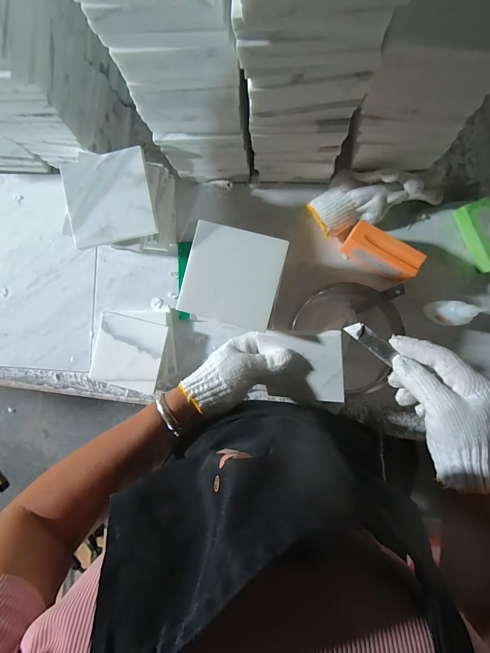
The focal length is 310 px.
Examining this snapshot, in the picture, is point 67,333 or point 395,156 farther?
point 67,333

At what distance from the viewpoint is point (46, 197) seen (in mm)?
474

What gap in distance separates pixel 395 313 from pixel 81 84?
48.0 centimetres

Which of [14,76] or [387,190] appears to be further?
[387,190]

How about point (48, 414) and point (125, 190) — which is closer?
point (125, 190)

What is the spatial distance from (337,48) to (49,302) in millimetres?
482

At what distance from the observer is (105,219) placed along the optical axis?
1.193 ft

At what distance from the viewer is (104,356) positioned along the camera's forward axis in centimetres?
44.9

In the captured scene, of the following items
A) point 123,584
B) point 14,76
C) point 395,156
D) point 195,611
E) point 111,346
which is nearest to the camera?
point 195,611

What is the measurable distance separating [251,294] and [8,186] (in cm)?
44.4

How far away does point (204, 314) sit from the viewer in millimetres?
340

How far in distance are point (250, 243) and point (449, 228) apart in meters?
0.301

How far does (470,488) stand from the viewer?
278 mm

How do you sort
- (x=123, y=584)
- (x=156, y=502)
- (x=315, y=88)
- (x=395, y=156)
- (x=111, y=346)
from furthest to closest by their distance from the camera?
(x=111, y=346) > (x=395, y=156) > (x=315, y=88) > (x=156, y=502) > (x=123, y=584)

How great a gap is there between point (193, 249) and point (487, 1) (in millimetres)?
302

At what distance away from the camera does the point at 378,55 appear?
220 mm

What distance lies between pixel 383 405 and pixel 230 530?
1.155ft

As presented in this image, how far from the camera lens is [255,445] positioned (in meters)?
0.317

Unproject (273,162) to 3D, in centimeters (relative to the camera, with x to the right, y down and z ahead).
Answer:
(3.6, -21.0, 39.7)

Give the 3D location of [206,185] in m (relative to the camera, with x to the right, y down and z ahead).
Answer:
(-0.057, -0.208, 0.456)

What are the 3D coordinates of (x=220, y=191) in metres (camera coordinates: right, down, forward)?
(-0.035, -0.194, 0.444)

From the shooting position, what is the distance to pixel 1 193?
0.483m

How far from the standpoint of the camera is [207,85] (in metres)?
0.271
